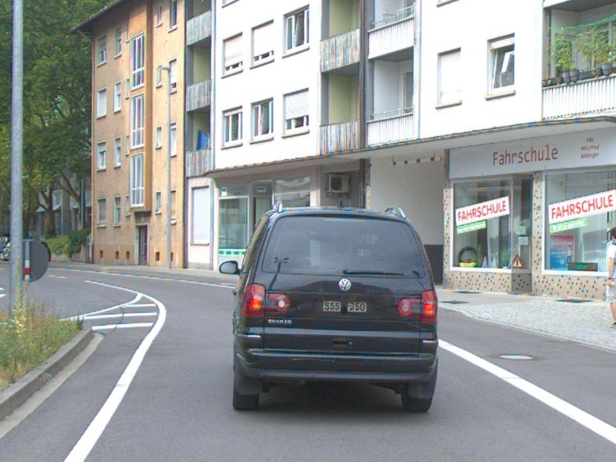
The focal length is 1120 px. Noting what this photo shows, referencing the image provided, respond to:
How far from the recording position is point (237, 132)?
152 feet

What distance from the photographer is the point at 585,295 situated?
83.8ft

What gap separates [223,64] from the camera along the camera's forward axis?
47121 millimetres

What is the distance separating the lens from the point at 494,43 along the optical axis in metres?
29.5

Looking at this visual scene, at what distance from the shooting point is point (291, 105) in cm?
4118

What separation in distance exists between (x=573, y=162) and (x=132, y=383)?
17.6 metres

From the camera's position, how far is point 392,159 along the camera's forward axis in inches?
1366

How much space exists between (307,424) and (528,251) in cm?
2126

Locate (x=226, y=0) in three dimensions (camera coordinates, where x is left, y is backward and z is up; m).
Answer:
(3.36, -47.02, 9.10)

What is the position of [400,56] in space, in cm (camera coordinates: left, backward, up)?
(-296, -3565, 531)

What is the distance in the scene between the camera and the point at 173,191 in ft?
169

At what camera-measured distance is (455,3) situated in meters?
31.1

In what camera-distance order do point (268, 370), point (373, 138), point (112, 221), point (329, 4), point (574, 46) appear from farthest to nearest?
point (112, 221) → point (329, 4) → point (373, 138) → point (574, 46) → point (268, 370)

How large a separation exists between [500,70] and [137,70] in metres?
30.2

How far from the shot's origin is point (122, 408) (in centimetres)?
950

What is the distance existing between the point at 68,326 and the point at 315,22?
26.2m

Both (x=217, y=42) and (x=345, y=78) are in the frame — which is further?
(x=217, y=42)

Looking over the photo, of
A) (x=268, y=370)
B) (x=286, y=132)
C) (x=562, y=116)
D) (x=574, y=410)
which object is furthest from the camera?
(x=286, y=132)

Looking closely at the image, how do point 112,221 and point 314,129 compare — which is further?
point 112,221

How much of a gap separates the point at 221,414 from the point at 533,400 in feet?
10.4

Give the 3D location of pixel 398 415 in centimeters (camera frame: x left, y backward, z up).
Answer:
(-76, -933, -148)

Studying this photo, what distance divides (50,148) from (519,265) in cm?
4457

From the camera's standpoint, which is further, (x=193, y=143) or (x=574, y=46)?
(x=193, y=143)
